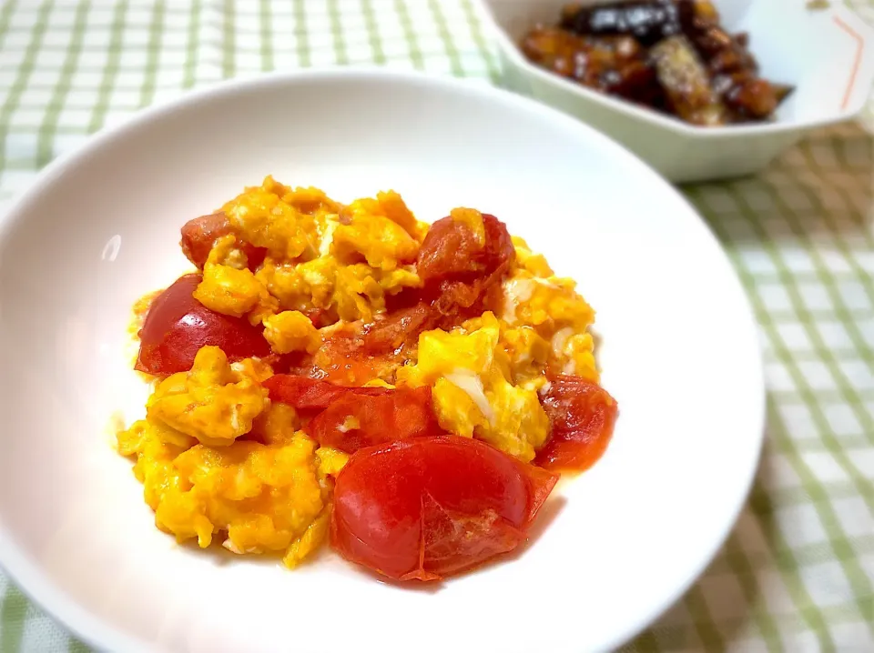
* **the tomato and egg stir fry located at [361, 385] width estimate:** 127mm.
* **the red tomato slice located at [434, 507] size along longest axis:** 54mm.
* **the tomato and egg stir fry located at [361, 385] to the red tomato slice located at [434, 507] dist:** 46mm.
